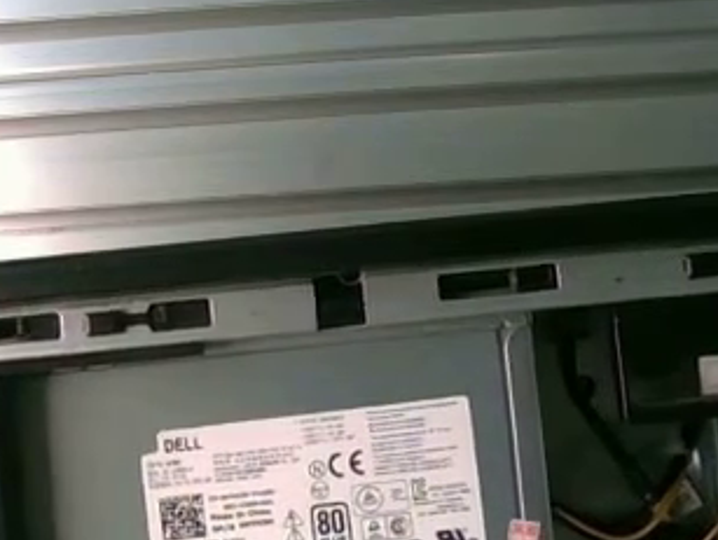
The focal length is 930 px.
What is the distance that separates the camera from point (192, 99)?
0.385 metres

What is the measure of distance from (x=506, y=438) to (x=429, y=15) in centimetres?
23.0

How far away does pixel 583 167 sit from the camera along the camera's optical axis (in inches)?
15.24

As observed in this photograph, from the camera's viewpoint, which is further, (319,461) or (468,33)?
(468,33)

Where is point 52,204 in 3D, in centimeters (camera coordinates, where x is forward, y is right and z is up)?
(37.8, -12.5, 2.6)

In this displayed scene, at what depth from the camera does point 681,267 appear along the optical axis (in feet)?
0.693

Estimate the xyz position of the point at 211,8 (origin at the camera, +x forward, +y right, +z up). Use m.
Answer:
(0.390, -0.061, 0.108)

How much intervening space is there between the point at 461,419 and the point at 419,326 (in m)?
0.024

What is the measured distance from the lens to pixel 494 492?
0.213 m

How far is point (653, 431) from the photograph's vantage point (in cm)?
36.6

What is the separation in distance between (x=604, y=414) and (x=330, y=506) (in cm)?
18.7

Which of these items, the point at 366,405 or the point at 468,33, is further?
the point at 468,33

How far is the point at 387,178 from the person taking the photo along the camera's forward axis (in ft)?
1.259

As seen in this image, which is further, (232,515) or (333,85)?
(333,85)

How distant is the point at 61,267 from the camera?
0.205 meters

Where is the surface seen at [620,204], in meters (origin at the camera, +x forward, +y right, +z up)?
(0.213, 0.059, 0.014)

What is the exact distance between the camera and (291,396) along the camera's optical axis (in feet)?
0.700

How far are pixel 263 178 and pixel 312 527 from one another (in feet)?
0.653

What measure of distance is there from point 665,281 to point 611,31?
0.700 feet

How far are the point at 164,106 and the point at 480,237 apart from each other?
21.3cm

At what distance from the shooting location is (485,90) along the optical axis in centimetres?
39.0
